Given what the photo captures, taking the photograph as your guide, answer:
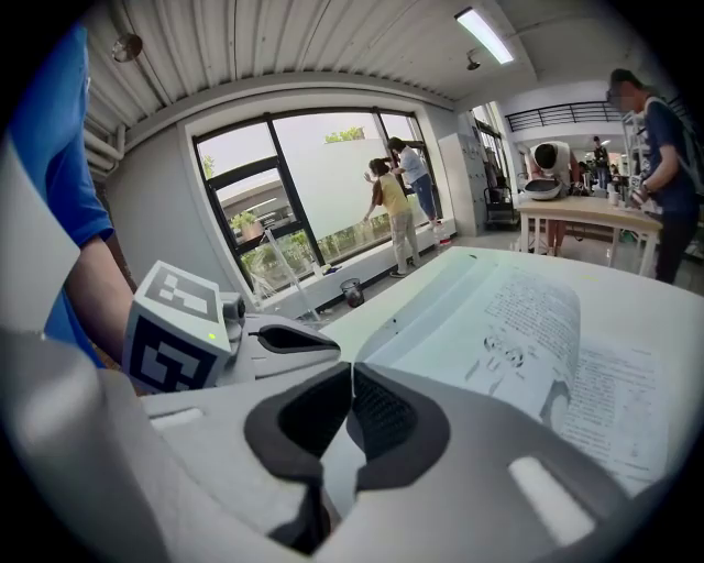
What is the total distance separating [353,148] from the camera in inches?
79.95

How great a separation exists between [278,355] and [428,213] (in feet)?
9.176

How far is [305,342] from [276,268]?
6.533 ft

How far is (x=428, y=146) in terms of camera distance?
241.6cm

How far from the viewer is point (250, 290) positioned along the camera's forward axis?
176.4 centimetres

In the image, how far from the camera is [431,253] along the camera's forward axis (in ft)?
8.413

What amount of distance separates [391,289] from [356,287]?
1.464 m

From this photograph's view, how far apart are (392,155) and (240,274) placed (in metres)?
2.765

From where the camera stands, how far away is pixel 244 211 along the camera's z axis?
165.4 centimetres

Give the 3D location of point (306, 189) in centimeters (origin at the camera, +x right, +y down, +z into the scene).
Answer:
(-59.0, -116.6, 189.7)

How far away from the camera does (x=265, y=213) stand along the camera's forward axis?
1770 millimetres

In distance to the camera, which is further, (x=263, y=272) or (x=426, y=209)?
(x=426, y=209)

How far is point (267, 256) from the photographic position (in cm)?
186.9

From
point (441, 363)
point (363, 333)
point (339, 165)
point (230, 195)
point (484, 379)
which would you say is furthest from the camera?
point (339, 165)

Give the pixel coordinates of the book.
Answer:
(550,337)

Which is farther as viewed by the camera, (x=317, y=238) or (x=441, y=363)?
(x=317, y=238)

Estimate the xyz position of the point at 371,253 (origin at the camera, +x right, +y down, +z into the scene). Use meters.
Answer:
(0.253, -0.391, 2.264)

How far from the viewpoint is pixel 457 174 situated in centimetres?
230.6
